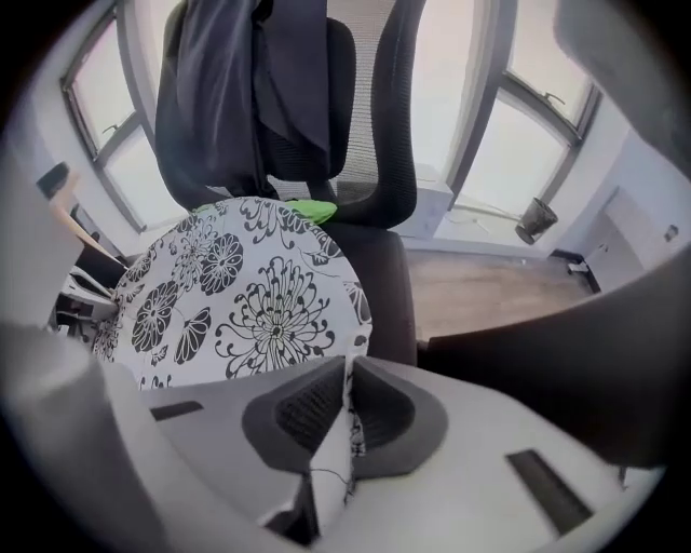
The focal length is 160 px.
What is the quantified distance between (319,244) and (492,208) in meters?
1.32

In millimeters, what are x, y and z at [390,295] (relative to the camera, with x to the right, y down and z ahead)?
(44, 20, 162)

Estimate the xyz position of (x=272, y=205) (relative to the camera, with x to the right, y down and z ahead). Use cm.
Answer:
(-8.5, -8.0, 16.8)

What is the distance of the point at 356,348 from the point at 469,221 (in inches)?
41.51

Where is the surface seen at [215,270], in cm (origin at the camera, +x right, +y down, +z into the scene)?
(-15.8, -0.6, 16.5)

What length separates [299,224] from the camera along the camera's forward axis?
15.7 cm

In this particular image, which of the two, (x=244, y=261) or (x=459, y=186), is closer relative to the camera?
(x=244, y=261)

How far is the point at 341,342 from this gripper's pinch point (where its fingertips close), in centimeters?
1.9

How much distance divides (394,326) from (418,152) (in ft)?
2.85

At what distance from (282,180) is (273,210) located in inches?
2.43

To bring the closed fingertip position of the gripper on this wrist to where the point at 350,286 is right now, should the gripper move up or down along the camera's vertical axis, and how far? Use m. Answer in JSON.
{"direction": "up", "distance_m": 0.044}

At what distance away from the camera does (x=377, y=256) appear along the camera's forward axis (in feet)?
0.62

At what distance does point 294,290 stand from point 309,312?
0.085 feet

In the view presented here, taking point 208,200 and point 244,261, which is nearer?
point 244,261

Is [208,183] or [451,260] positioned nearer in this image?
[208,183]

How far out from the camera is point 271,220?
16.8cm

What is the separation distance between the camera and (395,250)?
0.658 feet

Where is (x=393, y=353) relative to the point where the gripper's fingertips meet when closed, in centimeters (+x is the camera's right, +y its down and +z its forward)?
(4.7, 1.4, 2.4)

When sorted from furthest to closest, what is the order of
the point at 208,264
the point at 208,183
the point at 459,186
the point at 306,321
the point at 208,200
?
the point at 459,186 > the point at 208,200 > the point at 208,183 > the point at 208,264 > the point at 306,321

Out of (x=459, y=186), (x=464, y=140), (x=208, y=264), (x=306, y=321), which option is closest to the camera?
(x=306, y=321)

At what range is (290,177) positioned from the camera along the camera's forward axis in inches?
7.39

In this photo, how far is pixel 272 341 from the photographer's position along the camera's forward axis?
12.3 cm

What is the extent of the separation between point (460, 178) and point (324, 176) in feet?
2.87

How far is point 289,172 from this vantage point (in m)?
0.18

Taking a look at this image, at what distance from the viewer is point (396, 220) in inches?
8.83

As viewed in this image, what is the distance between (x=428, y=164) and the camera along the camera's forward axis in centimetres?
63.3

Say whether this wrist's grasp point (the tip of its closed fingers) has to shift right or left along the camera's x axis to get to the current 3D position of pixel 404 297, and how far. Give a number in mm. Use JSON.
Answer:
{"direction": "right", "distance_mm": 66}
